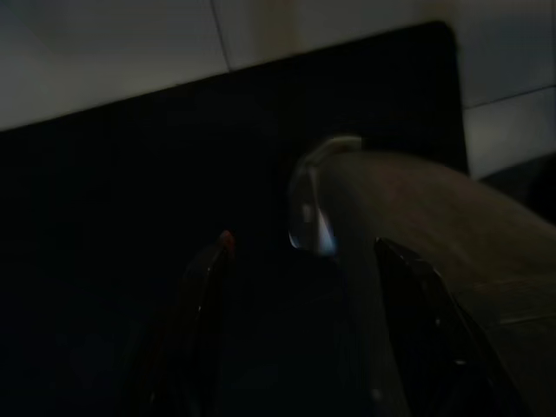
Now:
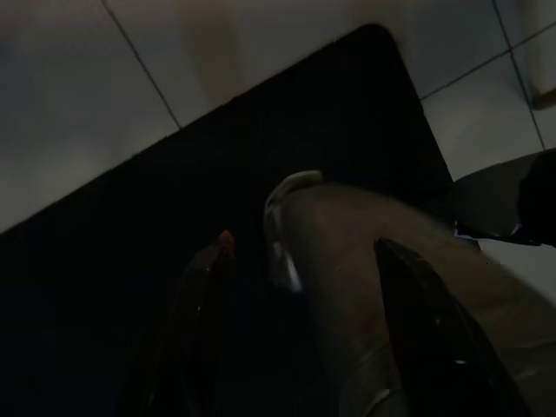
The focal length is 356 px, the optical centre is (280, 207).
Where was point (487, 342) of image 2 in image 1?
on the gripper
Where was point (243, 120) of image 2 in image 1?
[294, 80]
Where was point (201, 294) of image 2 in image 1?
on the gripper
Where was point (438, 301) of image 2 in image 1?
on the gripper
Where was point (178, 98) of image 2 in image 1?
[235, 40]
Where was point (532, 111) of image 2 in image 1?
out of view
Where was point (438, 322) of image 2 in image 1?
on the gripper
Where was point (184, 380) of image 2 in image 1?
on the gripper
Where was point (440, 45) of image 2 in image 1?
[492, 61]
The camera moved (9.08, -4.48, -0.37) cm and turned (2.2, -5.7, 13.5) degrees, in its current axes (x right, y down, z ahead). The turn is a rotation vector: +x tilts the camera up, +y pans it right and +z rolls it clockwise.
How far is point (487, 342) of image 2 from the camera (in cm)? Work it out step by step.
Match in image 1: it moves with the camera, so can't triangulate
Estimated depth ~ 7.0 cm
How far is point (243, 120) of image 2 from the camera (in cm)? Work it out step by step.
Match in image 1: (294, 80)
Lens distortion: small
Without the rotation = (294, 80) rotated by (-2.2, 5.7, -13.5) degrees = (301, 91)
Parallax in x = 301 - 243 = 58 px
Pixels from centre = 301 - 280 = 21 px
Depth = (focal length * move right - pixels from centre * move ahead) / parallax = (356 * 9.08 - 21 * (-0.37)) / 58 = (3232.48 - (-7.77)) / 58 = 3240.25 / 58 = 55.9 cm
